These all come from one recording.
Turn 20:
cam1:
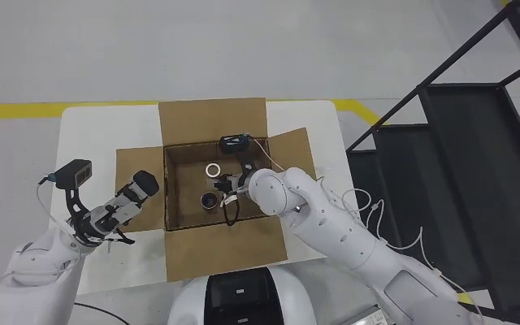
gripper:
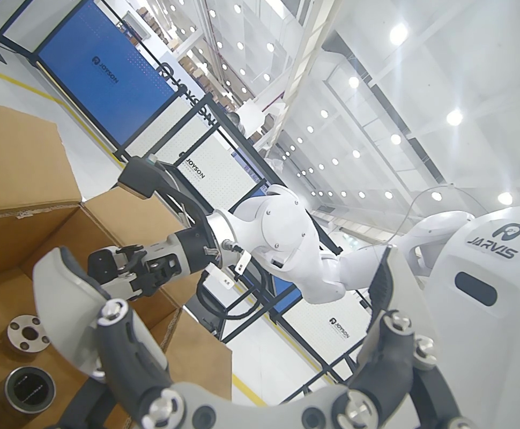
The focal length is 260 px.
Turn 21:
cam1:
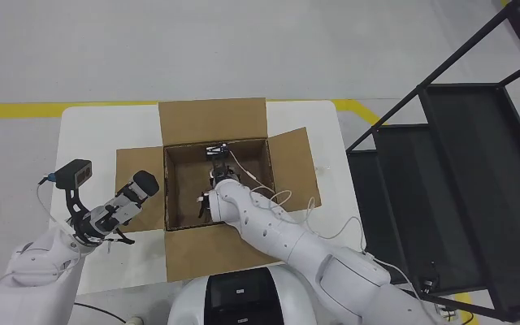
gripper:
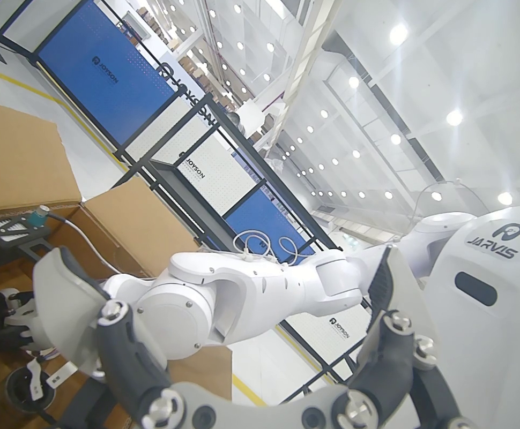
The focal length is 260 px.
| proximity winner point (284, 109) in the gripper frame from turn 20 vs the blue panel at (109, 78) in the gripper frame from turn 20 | The blue panel at (109, 78) in the gripper frame from turn 20. |
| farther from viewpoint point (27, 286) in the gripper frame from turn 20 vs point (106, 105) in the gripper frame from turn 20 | Point (106, 105) in the gripper frame from turn 20. |
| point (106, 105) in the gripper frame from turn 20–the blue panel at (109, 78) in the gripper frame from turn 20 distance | 29cm. |
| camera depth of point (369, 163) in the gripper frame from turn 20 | 686cm. |
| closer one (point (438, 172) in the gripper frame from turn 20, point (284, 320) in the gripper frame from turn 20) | Point (284, 320) in the gripper frame from turn 20. |
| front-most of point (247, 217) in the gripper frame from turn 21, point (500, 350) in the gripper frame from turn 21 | Point (500, 350) in the gripper frame from turn 21. |
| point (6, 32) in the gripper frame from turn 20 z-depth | 236cm. |
